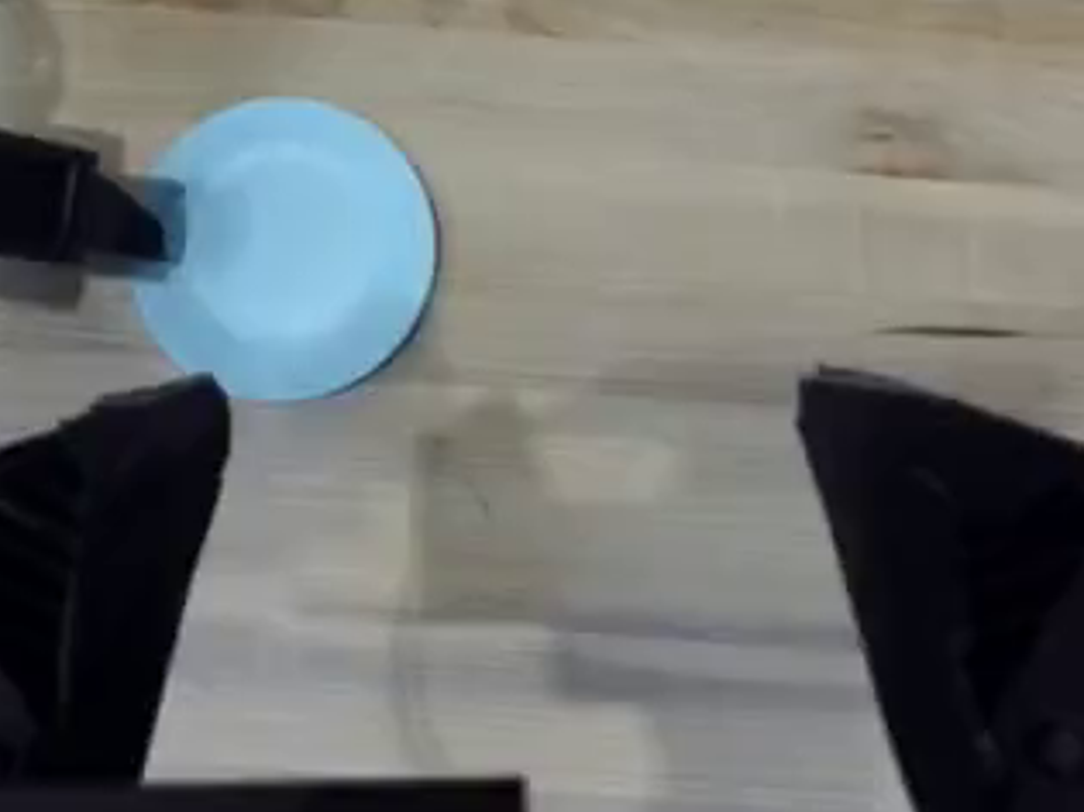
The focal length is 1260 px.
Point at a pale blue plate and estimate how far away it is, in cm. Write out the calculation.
Pixel: (287, 307)
Endpoints: (268, 401), (312, 102)
Span in the image = sqrt((312 - 268)**2 + (401 - 102)**2) = 302 px
Physical span ~ 11.4 cm
Depth = focal length * physical span / span in the image = 1260 * 11.4 / 302 = 47.6 cm
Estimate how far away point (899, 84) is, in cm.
48.4
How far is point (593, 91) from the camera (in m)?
0.484
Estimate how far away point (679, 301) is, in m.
0.476
